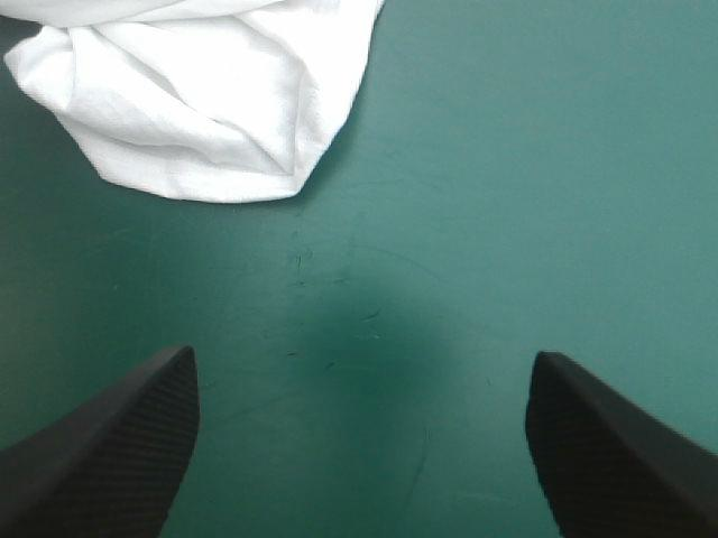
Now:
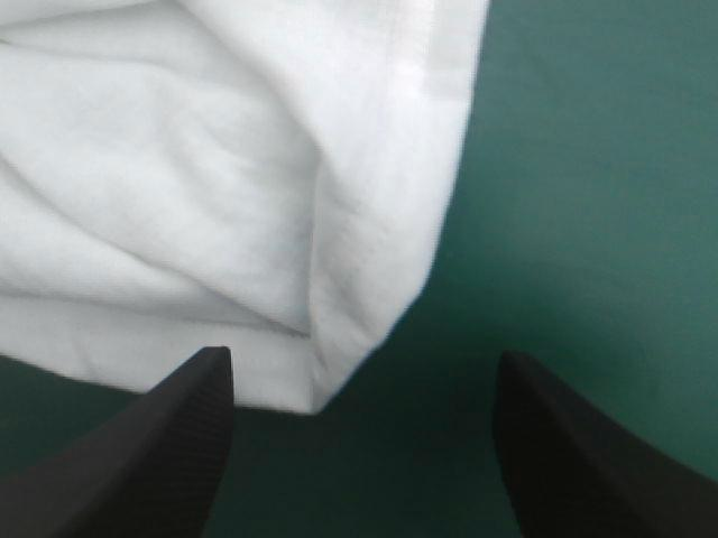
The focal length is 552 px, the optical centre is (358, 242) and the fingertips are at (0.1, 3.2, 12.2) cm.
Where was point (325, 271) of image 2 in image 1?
[303, 122]
